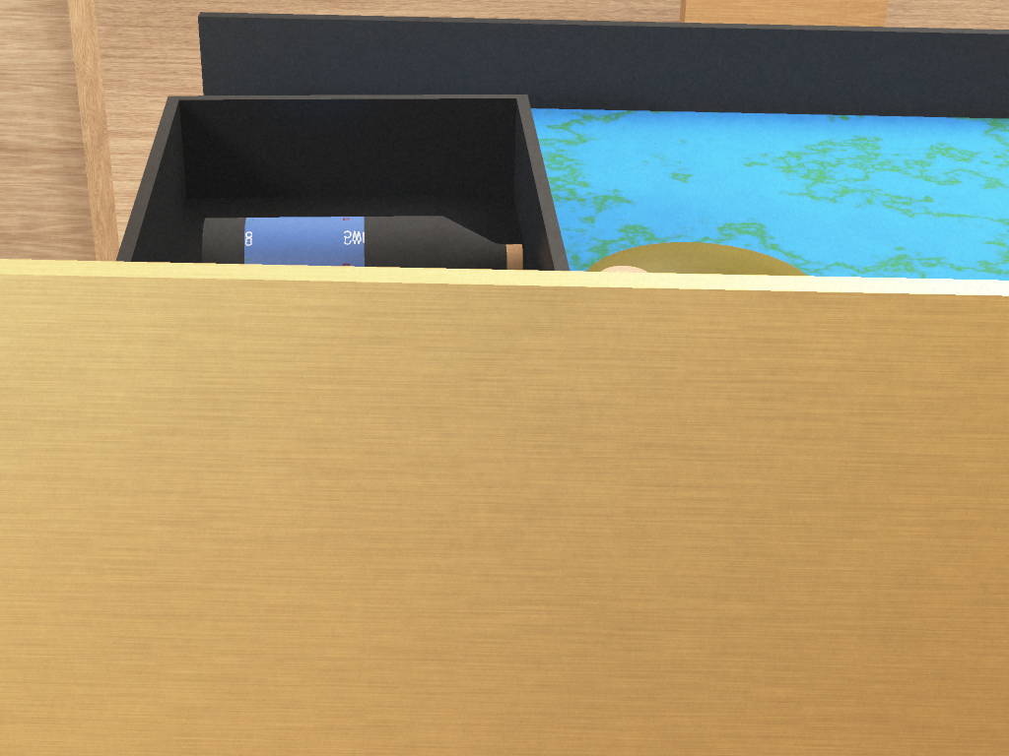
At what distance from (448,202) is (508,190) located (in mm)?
73

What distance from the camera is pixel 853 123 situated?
2.162m

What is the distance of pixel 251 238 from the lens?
160.7 centimetres

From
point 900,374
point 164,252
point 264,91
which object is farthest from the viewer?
point 264,91

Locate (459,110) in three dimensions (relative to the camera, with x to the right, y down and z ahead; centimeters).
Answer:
(-5.0, -30.0, 186.8)

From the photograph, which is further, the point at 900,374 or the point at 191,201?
the point at 191,201

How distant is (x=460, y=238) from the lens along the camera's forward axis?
1631 millimetres

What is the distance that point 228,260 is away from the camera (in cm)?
160.1

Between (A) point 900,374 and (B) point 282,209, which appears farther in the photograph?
(B) point 282,209

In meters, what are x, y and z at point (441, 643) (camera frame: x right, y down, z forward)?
(-0.040, 0.169, 1.059)

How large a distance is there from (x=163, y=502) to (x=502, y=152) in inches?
38.12

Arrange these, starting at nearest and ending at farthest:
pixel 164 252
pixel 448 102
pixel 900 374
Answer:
pixel 900 374 → pixel 164 252 → pixel 448 102

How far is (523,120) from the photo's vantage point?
180.3 centimetres

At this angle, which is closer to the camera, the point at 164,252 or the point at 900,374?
the point at 900,374

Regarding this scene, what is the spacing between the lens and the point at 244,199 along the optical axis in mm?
1896

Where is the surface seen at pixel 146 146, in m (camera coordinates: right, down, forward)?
(-0.875, -0.567, 4.072)

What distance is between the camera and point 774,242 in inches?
71.94

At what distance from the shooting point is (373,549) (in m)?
1.025

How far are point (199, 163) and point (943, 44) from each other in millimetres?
963

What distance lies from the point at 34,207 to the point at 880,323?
81.38 inches

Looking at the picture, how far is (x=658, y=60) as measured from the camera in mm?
2155

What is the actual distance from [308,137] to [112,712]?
36.34 inches

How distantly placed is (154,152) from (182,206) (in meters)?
0.161
